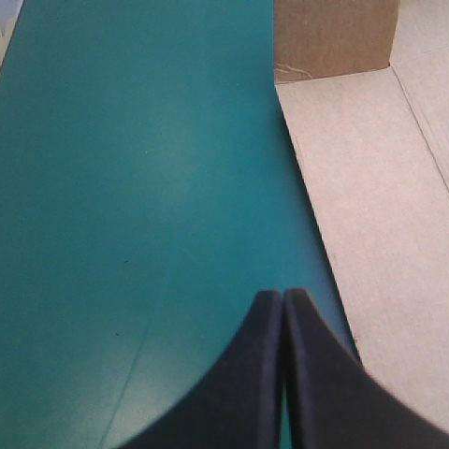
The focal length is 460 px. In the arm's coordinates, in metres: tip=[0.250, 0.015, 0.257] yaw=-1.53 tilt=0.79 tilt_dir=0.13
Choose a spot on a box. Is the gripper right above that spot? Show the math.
Box: pixel (431, 215)
Where the gripper would land: (308, 369)
Error right in the image ≈ 0.083 m
Error up in the image ≈ 0.089 m
Image right, in the arm's axes = (cos(yaw), sin(yaw)) = (cos(-1.53), sin(-1.53)) = (0.041, -0.999)
Image up, in the arm's axes = (-sin(yaw), cos(yaw)) = (0.999, 0.041)
Move = error right × image right + error up × image up = 0.083 × (0.041, -0.999) + 0.089 × (0.999, 0.041) = (0.092, -0.079) m
New position = tip + move = (0.250, 0.015) + (0.092, -0.079) = (0.342, -0.064) m
Length of the move = √(0.092² + (-0.079)²) = 0.121 m
Lined up (within 0.02 m)? 0.121 ≥ 0.02, so no
